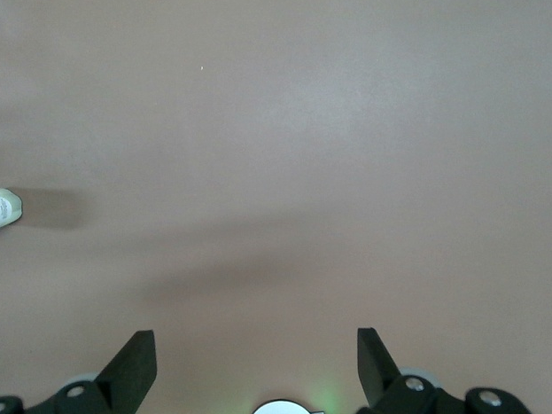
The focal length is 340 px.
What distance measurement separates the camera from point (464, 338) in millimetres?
684

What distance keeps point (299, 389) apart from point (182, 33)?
73.6 centimetres

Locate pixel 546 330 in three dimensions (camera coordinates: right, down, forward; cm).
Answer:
(54.3, 24.8, 67.6)

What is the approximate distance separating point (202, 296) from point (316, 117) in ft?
1.360

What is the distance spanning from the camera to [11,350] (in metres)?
0.725

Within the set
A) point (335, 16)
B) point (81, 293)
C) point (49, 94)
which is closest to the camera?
point (335, 16)

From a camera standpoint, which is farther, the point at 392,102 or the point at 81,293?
the point at 81,293

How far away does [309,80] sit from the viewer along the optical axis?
61.7cm

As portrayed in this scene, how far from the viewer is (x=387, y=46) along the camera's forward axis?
604mm

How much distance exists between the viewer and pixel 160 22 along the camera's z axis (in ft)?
2.000

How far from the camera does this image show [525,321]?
674 millimetres

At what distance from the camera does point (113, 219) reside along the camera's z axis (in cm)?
67.1

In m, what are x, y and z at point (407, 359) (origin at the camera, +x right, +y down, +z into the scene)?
(0.270, 0.314, 0.697)

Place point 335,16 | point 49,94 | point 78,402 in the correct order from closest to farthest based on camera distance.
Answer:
point 78,402, point 335,16, point 49,94

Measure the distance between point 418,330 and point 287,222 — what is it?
347 millimetres

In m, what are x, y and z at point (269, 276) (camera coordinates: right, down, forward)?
(-0.012, 0.137, 0.678)

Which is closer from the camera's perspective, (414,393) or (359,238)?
(414,393)

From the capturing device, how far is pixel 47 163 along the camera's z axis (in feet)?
2.158

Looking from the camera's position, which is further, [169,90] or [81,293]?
[81,293]

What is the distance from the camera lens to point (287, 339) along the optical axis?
69.9cm

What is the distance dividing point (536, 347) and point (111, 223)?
0.888m

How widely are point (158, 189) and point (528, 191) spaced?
0.702 m

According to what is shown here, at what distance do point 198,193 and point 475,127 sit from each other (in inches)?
20.81
